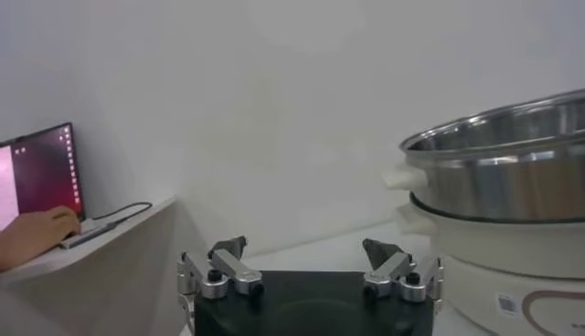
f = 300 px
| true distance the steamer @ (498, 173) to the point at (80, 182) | 884 millimetres |
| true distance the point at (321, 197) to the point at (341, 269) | 190 millimetres |
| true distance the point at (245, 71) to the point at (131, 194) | 427 millimetres |
